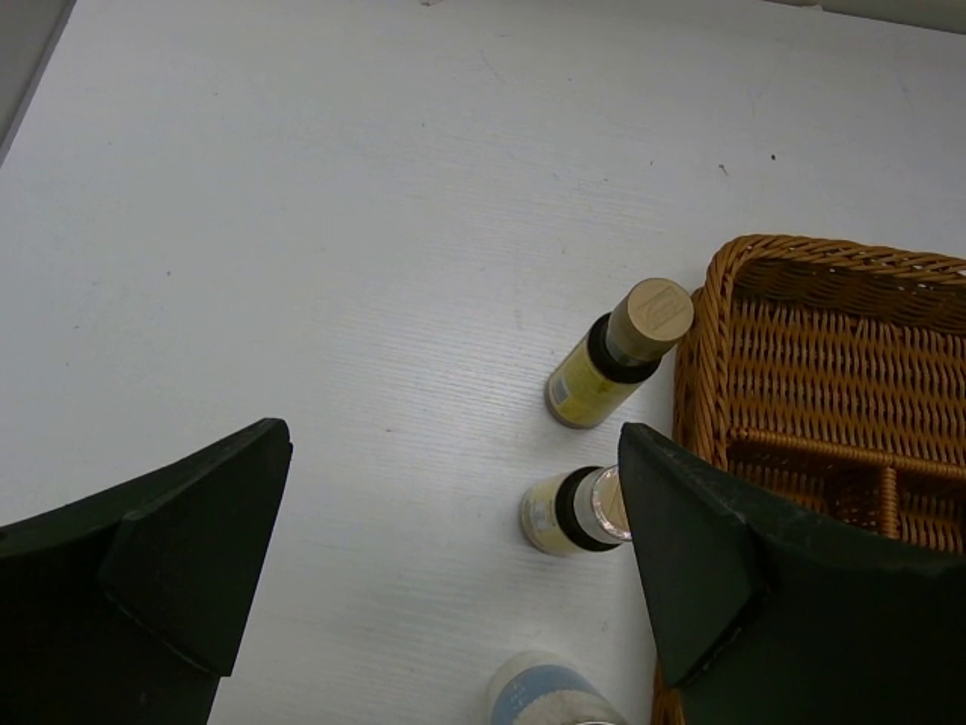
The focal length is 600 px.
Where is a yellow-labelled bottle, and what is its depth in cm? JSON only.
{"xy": [622, 351], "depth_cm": 25.5}
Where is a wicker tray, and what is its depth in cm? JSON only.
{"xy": [820, 376], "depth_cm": 38.4}
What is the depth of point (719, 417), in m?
0.319
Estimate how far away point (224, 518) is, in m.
0.113
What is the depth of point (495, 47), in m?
0.456
